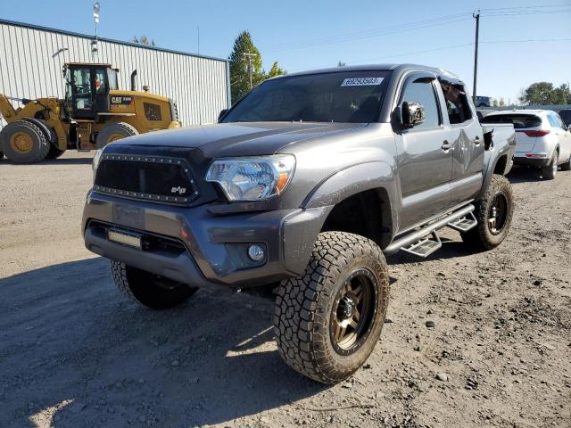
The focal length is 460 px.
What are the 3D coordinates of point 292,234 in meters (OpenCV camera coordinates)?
(0.04, 0.11, 2.40)

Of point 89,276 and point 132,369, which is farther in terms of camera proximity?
point 89,276

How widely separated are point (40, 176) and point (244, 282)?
10248 millimetres

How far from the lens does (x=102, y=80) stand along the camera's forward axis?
14.4 m

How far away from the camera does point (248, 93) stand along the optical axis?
4.46 m

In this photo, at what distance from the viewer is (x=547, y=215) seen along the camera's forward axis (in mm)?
7414

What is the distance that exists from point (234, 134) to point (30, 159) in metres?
12.9

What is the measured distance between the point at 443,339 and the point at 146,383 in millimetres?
2059

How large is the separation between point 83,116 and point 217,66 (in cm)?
1792

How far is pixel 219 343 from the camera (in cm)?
328

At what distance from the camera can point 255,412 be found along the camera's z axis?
252cm

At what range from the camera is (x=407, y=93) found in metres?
3.71

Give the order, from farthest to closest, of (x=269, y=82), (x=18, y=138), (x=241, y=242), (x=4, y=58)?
1. (x=4, y=58)
2. (x=18, y=138)
3. (x=269, y=82)
4. (x=241, y=242)

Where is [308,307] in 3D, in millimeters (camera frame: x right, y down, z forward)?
(124, 510, 2506)

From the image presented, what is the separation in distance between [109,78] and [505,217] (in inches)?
504

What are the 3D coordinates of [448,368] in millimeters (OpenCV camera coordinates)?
(1036, 985, 2914)

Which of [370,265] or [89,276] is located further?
[89,276]

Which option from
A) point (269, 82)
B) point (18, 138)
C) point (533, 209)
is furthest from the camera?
point (18, 138)

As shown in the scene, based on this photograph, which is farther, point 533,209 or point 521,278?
point 533,209

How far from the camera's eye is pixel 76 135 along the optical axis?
1446 cm

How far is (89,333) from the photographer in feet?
11.2

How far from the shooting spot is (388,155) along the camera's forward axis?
10.4 feet

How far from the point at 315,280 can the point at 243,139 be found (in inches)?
35.8
